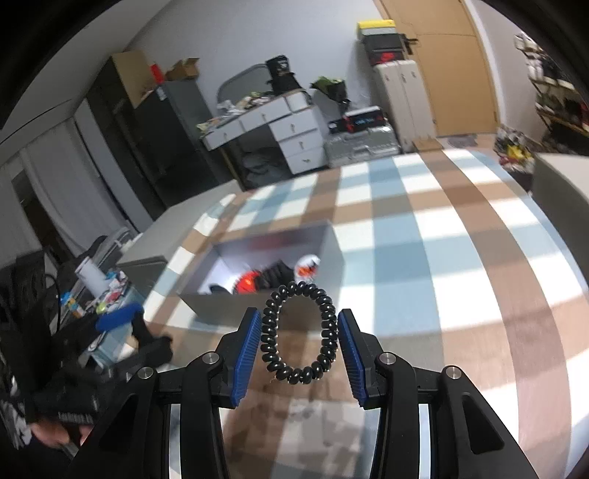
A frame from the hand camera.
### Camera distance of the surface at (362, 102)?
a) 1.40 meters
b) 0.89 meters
a) 1.40 meters

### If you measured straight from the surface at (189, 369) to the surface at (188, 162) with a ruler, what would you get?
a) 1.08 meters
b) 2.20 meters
b) 2.20 meters

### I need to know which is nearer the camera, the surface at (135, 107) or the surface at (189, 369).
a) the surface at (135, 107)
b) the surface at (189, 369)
b) the surface at (189, 369)

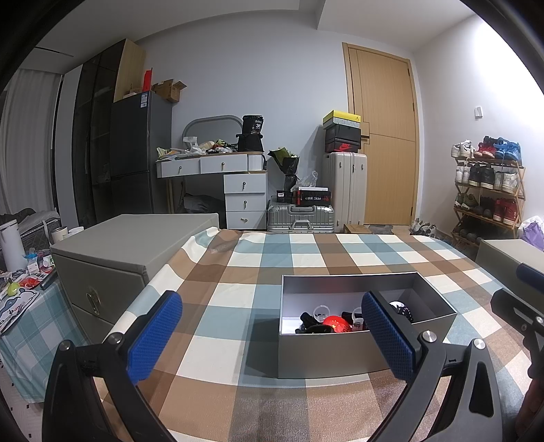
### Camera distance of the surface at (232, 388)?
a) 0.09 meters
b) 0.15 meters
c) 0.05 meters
b) 0.15 meters

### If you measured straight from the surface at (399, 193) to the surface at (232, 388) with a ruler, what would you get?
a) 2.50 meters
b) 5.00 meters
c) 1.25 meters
a) 2.50 meters

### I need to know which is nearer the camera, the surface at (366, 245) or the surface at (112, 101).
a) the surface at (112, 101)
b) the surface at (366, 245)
b) the surface at (366, 245)

